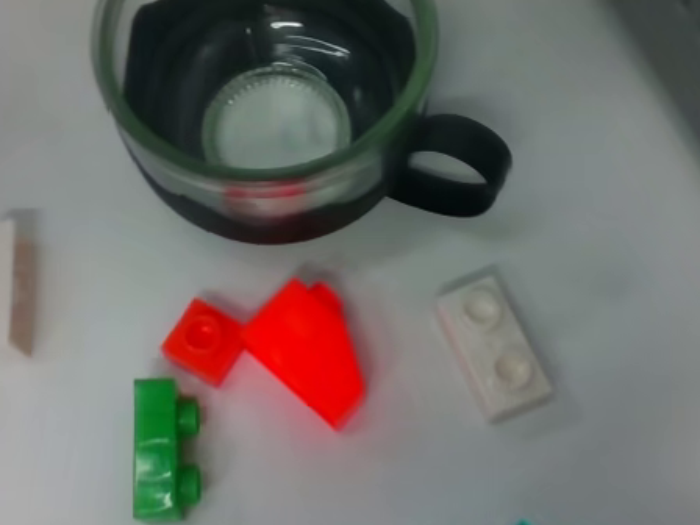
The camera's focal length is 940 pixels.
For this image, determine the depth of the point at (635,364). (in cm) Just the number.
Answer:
23.7
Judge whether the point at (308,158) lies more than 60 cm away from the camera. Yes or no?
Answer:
No
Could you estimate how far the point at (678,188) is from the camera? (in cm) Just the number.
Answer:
25.3
